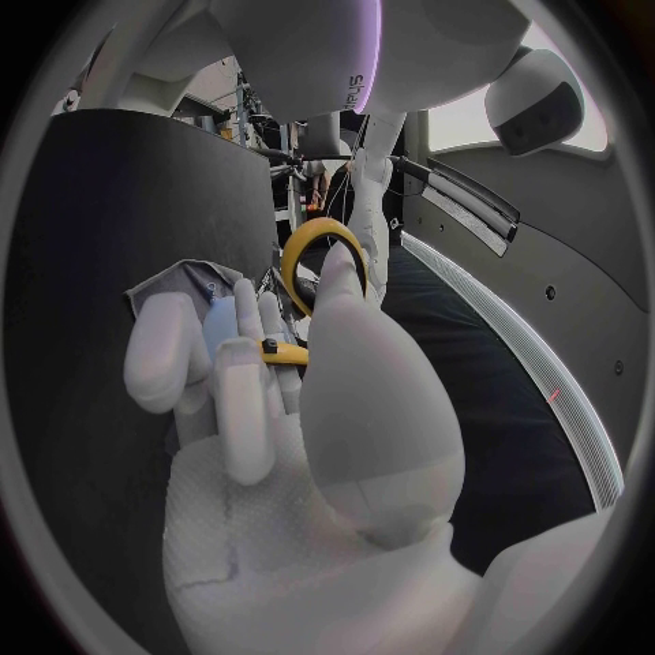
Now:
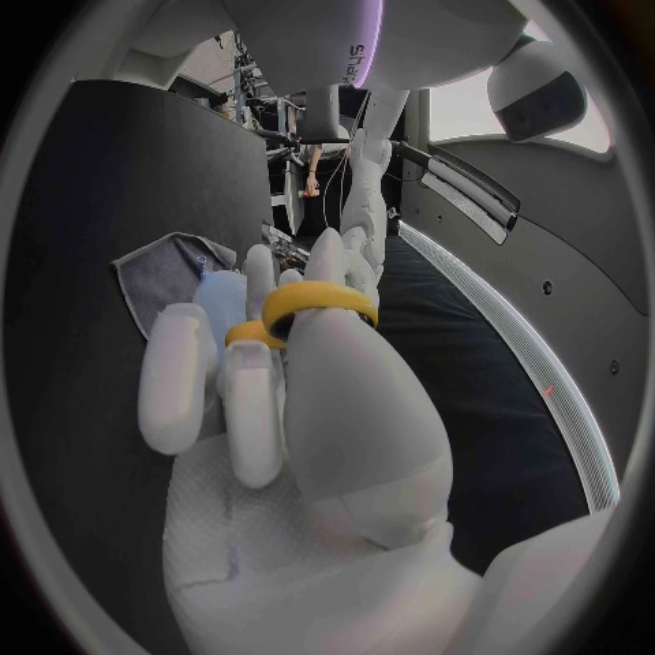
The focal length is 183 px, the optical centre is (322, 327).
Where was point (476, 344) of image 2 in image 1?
[481, 352]
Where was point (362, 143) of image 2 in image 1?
[363, 163]
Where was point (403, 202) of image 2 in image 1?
[405, 214]
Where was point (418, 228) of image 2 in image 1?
[420, 238]
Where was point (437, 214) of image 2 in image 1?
[439, 224]
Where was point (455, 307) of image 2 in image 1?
[459, 316]
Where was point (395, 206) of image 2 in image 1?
[397, 217]
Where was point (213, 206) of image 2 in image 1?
[220, 230]
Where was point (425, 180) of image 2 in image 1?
[425, 195]
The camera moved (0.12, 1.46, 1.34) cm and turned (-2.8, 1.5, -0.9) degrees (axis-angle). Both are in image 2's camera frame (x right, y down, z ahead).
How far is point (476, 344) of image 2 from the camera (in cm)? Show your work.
Same point in image 1: (481, 352)
Lens distortion: too large to triangulate
Estimated depth ≈ 107.8 cm
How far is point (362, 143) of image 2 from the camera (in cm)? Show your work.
Same point in image 1: (363, 163)
Lens distortion: too large to triangulate
Estimated depth ≈ 40.4 cm
